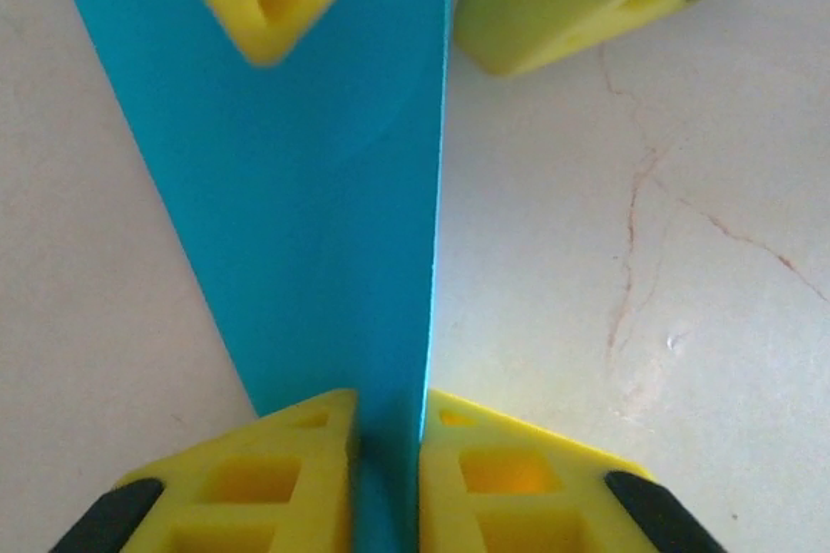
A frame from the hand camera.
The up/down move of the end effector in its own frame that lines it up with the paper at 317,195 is 1.1 inches up.
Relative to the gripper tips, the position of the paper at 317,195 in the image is higher.
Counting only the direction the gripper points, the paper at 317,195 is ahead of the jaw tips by 1.1 inches.
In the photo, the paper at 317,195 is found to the left of the gripper.
